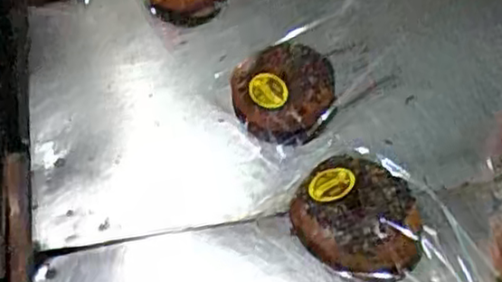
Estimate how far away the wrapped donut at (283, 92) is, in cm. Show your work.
Edges: (230, 92), (336, 92)
Real size ~ 10.0 cm
Size in the image = 336 - 230 = 106 px
Focal length ~ 700 px
Depth = focal length * real size / size in the image = 700 * 10.0 / 106 = 66.0 cm
